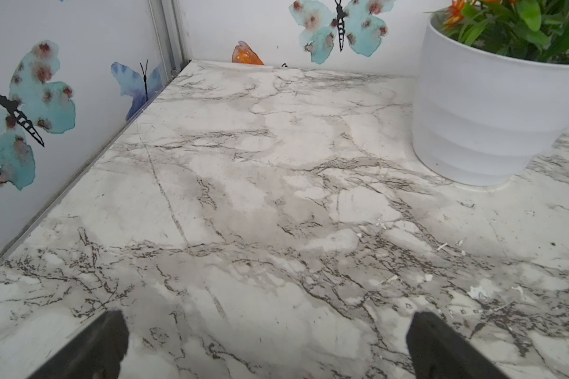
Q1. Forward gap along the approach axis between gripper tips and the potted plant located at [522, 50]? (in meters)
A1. 0.142 m forward.

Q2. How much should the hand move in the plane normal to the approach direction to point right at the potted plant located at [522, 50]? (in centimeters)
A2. To center the potted plant located at [522, 50] on the tool axis, the gripper moves 17.1 cm to the right and 5.8 cm up.

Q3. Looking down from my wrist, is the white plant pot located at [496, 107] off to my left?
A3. No.

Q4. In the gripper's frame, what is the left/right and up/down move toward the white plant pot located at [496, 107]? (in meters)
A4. Shift 0.164 m to the right and 0.022 m up.

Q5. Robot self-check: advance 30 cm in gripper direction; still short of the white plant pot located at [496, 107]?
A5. No.

